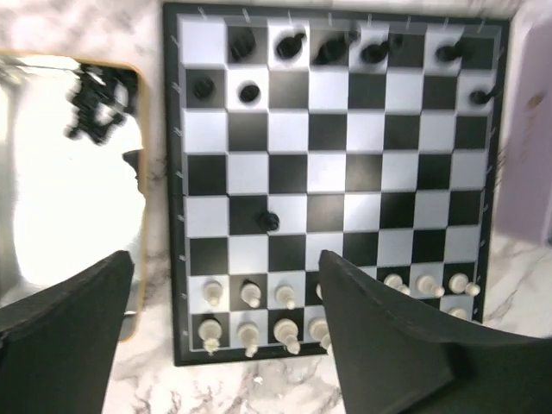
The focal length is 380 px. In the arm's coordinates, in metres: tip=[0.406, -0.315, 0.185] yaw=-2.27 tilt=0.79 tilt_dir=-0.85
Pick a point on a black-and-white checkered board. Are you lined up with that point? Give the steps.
Black-and-white checkered board: at (356, 153)
Where the gripper would land if it went straight down: (203, 219)
Offset right in the image ≈ 0.122 m
Offset up in the image ≈ 0.052 m
Image right, in the arm's axes = (cos(yaw), sin(yaw)) = (cos(-2.27), sin(-2.27)) = (-0.644, -0.765)
Image up, in the arm's axes = (-sin(yaw), cos(yaw)) = (0.765, -0.644)
Move = offset right × image right + offset up × image up = 0.122 × (-0.644, -0.765) + 0.052 × (0.765, -0.644) = (-0.039, -0.127) m
Goal = tip + move = (0.406, -0.315) + (-0.039, -0.127) = (0.367, -0.442) m
Distance to move = √((-0.039)² + (-0.127)²) = 0.133 m
Lined up (within 0.02 m)? 0.133 ≥ 0.02, so no
